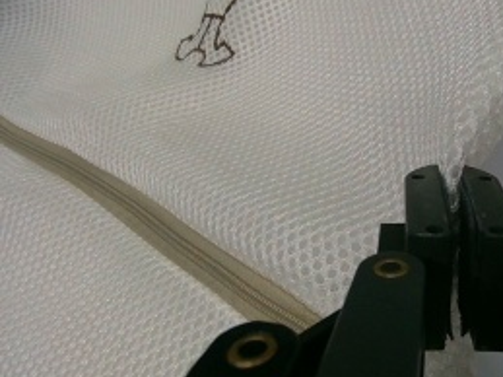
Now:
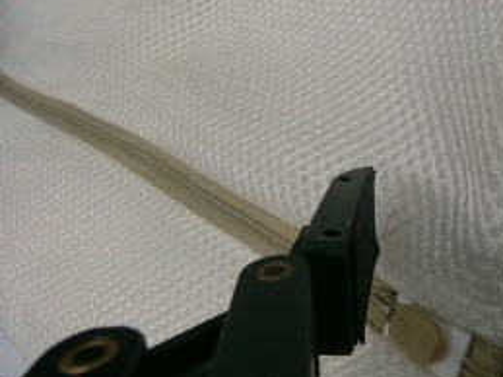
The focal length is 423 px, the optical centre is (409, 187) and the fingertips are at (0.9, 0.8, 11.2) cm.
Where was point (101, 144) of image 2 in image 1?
[90, 188]
